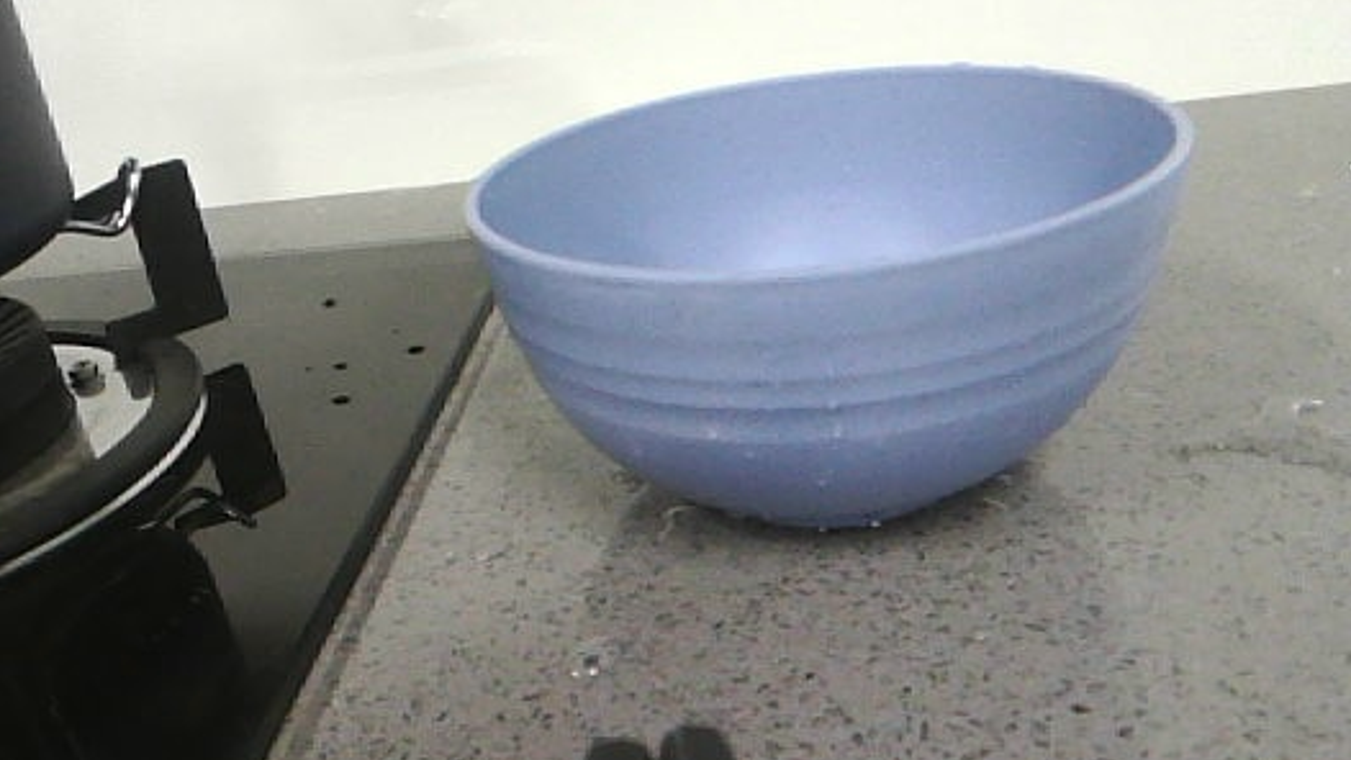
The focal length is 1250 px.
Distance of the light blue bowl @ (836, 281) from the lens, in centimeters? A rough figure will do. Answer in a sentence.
The light blue bowl @ (836, 281) sits 20 cm from the camera.
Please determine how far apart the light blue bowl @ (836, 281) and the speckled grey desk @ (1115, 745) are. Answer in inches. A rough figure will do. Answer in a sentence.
The distance separating the light blue bowl @ (836, 281) and the speckled grey desk @ (1115, 745) is roughly 4 in.
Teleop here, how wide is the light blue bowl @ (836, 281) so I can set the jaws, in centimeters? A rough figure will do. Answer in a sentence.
The estimated width of the light blue bowl @ (836, 281) is 12 cm.
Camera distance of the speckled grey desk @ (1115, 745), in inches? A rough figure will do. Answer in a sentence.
Looking through the camera, the speckled grey desk @ (1115, 745) is about 8 in away.
